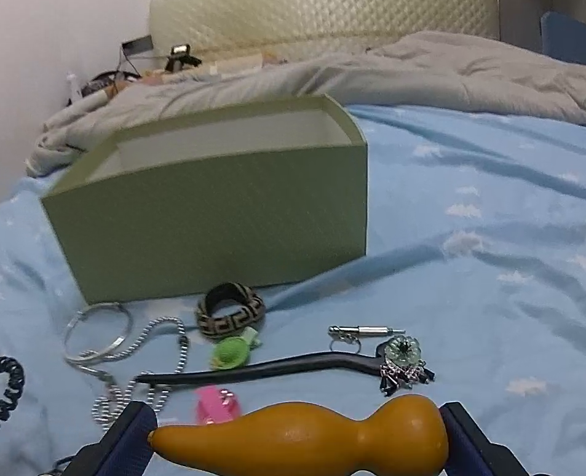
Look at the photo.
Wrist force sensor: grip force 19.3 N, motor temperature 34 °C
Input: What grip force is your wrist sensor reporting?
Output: 19.3 N
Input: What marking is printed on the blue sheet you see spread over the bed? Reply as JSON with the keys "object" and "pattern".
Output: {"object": "blue sheet", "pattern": "small white clouds"}
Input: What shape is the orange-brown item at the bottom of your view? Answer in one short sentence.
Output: It is long and curvy, tapering to a narrow tip on the left and with a rounded bulb on the right.
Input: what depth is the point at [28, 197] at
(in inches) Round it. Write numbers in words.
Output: twenty-four inches
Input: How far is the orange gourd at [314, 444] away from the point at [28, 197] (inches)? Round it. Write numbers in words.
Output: thirty inches
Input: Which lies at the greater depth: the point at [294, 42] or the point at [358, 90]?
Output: the point at [294, 42]
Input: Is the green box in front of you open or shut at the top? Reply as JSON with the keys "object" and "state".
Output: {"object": "green box", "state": "open"}
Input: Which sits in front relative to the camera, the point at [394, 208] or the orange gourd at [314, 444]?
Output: the orange gourd at [314, 444]
